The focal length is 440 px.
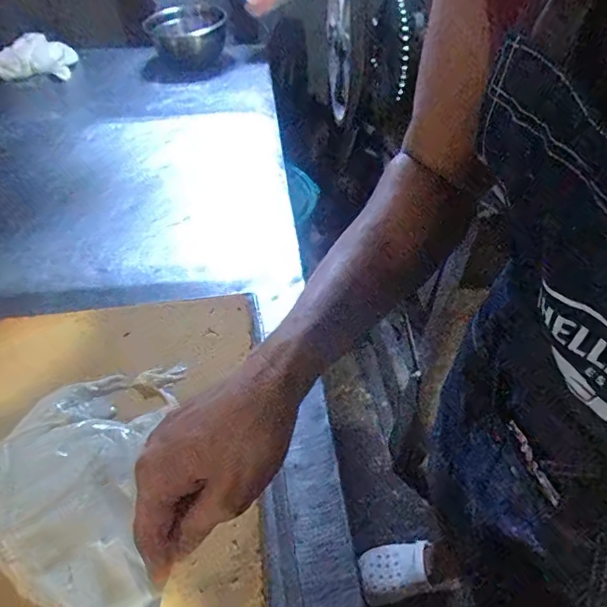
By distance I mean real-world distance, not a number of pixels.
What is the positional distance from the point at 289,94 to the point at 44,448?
3.705 feet

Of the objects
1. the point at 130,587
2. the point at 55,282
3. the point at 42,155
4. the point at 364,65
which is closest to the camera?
the point at 130,587

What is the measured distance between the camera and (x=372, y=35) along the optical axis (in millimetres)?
1094

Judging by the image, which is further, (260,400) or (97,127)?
(97,127)

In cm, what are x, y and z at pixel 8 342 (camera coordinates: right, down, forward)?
(-30.2, 3.9, 46.1)

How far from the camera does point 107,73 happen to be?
3.605 ft

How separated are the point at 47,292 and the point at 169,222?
12.26 inches

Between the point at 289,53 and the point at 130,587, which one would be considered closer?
the point at 130,587

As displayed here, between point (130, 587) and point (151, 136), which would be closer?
point (130, 587)

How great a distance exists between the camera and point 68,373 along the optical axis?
1.480ft

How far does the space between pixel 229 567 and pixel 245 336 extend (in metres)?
0.219

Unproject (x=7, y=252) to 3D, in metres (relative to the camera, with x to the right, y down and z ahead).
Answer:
(-0.390, -0.068, 0.593)

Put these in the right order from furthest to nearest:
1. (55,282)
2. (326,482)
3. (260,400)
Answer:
1. (55,282)
2. (326,482)
3. (260,400)

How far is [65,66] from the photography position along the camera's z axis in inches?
42.28

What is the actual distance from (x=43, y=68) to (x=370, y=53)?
791 millimetres

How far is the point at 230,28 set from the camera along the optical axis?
114.4cm

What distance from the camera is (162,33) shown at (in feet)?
3.504

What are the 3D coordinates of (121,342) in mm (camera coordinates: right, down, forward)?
(-191, 40, 471)

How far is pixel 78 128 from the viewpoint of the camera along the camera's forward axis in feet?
2.970

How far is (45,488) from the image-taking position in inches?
13.52

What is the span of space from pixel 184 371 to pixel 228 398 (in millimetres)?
194

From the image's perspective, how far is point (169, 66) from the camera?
1095mm

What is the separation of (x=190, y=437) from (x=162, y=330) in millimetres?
241
